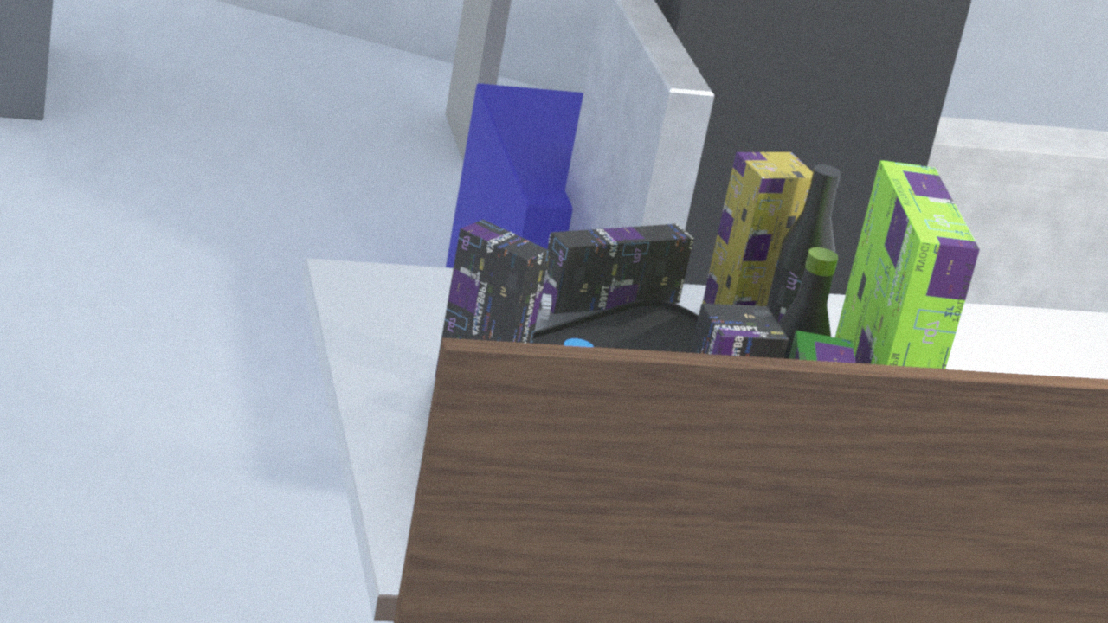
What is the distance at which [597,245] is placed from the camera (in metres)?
2.64

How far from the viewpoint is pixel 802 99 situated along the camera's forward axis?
3977 millimetres

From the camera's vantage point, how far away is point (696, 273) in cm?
410.1

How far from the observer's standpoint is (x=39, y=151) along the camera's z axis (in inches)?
189.58

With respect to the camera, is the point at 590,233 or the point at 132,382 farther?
the point at 132,382

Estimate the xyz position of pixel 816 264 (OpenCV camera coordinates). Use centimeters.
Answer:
(26.4, -4.7, 235.2)

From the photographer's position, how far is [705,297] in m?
2.73

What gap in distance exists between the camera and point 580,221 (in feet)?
13.07

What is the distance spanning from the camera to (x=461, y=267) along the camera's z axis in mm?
2412

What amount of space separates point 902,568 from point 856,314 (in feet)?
1.63

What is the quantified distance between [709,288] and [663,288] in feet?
0.17

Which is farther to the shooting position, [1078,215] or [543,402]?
[1078,215]

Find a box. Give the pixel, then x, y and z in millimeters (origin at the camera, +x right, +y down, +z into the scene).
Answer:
[755, 226], at (225, -95, 2622)

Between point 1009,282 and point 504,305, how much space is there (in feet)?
7.73

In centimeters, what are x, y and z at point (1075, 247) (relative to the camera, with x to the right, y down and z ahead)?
(101.1, -12.5, 454.5)

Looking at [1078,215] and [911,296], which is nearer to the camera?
[911,296]

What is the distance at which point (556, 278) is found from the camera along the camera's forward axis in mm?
2643

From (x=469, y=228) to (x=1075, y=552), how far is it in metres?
0.71
